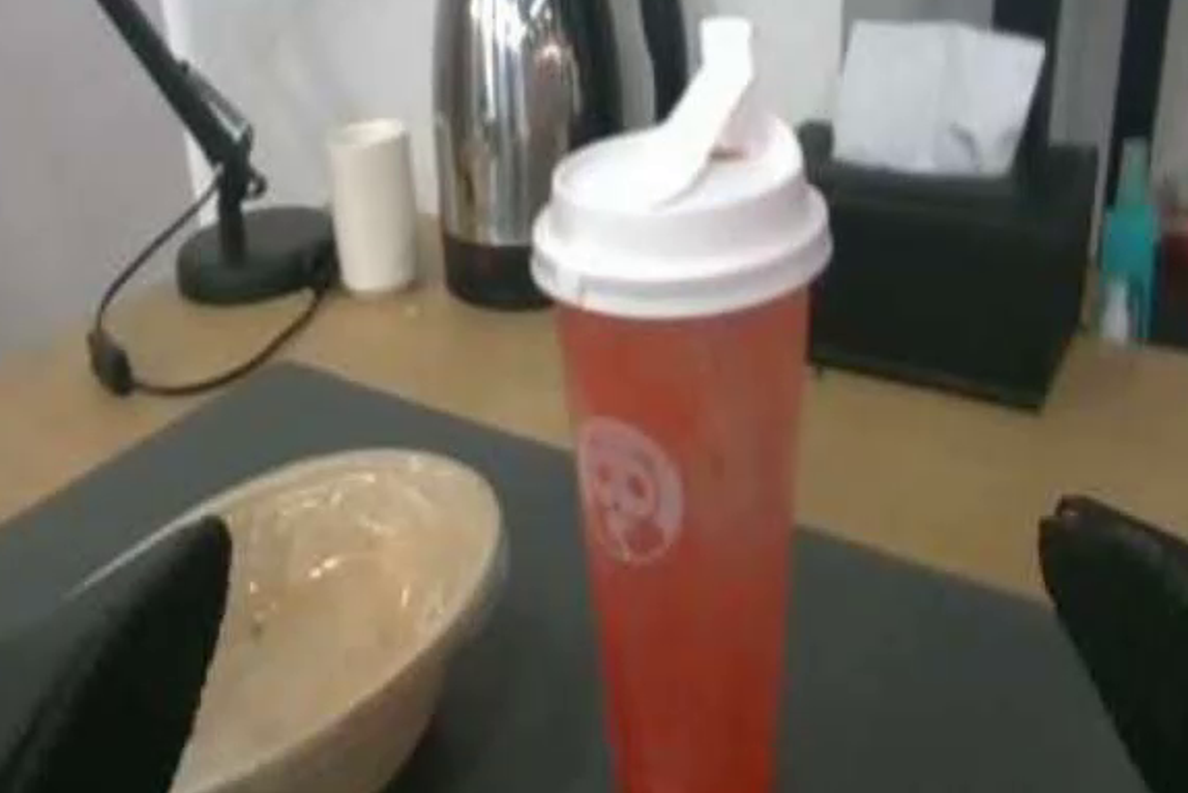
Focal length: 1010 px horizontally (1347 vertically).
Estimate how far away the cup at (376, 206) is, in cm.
81.5
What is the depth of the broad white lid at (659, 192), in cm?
29.0
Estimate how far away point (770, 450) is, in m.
0.293
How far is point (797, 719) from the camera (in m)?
0.419
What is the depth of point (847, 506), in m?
0.536
